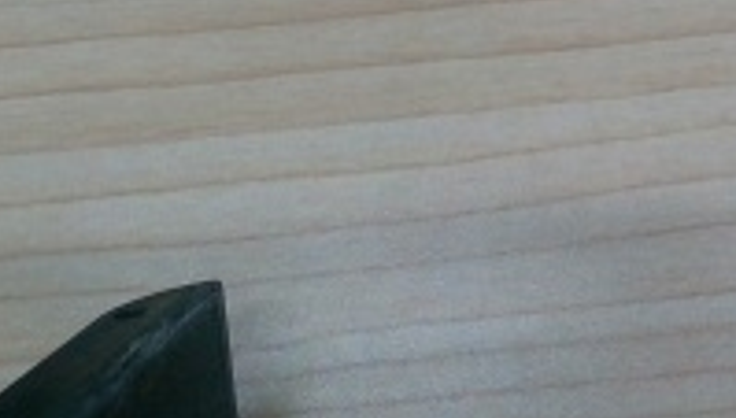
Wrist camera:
The surface at (467, 297) sits eleven centimetres from the camera.
The surface at (338, 72) sits thirteen centimetres from the camera.
The surface at (116, 90) sits thirteen centimetres from the camera.
The surface at (183, 138) sits thirteen centimetres from the camera.
